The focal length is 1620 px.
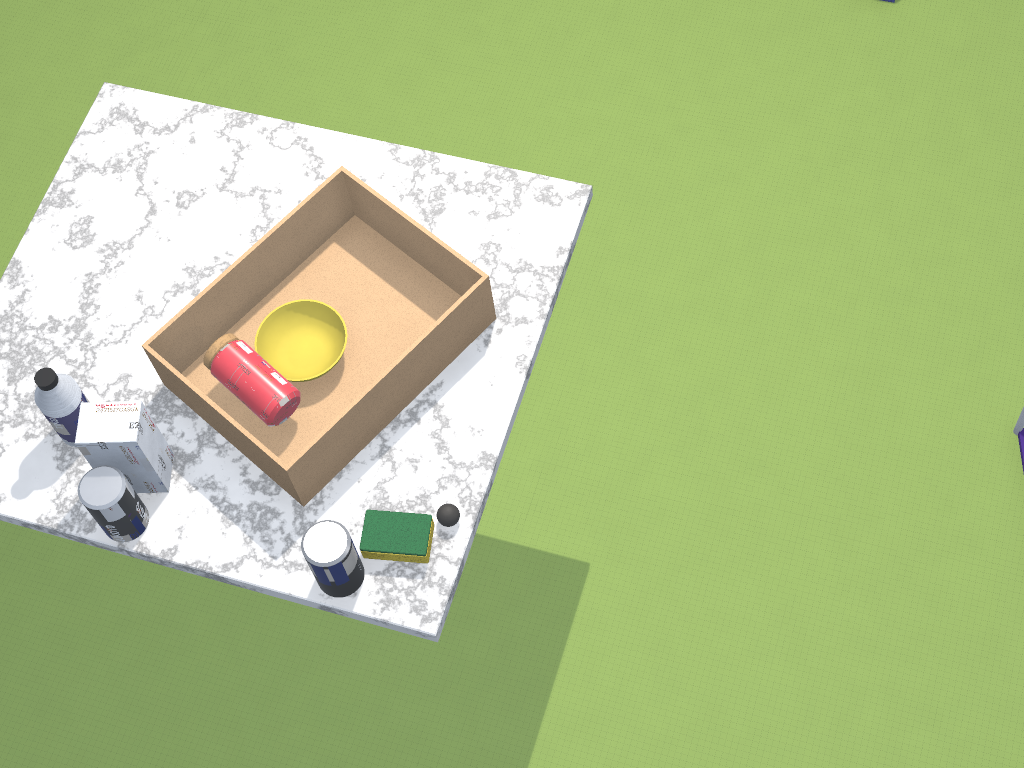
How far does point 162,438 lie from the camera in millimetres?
2280

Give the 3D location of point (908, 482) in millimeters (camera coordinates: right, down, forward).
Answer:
(764, 190, 3120)

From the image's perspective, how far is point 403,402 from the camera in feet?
7.625

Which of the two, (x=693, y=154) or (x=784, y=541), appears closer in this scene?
(x=784, y=541)

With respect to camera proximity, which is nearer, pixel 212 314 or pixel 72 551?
pixel 212 314

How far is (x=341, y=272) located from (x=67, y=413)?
18.10 inches

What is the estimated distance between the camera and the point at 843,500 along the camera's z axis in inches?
122.58

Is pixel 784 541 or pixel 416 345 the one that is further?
pixel 784 541

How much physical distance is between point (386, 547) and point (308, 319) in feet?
1.305

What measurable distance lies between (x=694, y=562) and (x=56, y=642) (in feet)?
4.038

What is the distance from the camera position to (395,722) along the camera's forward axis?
9.771 feet

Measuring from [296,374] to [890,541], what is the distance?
128.5cm

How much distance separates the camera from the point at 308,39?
3759mm

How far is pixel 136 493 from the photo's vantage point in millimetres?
2246

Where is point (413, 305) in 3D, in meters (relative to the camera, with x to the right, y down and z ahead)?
(-0.147, -0.117, 2.415)

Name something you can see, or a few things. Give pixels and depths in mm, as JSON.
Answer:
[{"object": "bottle", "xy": [59, 402], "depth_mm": 2249}, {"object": "can", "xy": [113, 503], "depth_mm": 2171}]

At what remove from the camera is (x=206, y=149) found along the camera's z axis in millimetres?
2587

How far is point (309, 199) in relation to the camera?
2378mm
